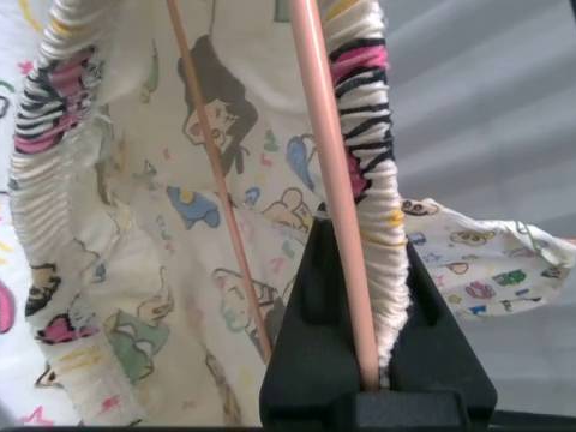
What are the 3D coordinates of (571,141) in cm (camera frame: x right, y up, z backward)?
(71.1, 18.8, -91.1)

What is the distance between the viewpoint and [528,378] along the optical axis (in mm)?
988

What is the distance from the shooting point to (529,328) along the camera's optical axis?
0.981 meters

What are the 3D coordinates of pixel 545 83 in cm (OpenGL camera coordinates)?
(66.8, 34.5, -94.9)

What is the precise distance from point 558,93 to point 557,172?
20.2cm

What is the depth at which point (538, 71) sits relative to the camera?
0.959 metres

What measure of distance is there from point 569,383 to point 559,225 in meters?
0.404

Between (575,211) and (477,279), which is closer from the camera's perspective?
(477,279)

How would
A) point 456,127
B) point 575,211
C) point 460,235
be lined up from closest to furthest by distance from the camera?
point 460,235
point 575,211
point 456,127

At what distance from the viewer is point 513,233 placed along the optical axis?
504mm

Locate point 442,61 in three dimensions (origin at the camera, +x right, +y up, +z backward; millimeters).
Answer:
(471, 471, -1146)

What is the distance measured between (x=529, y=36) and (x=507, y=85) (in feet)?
0.432

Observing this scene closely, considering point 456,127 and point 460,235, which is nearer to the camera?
point 460,235

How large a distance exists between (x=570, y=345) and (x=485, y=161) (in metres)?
0.528

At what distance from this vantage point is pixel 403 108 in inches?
49.04

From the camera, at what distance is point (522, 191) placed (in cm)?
100.2

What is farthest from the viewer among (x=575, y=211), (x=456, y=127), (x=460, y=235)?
(x=456, y=127)

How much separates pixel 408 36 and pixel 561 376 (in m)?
1.075

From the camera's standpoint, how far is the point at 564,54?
91.6 centimetres

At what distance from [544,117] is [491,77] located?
0.187m

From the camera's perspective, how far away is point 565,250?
508 millimetres

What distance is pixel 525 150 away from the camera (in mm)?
993
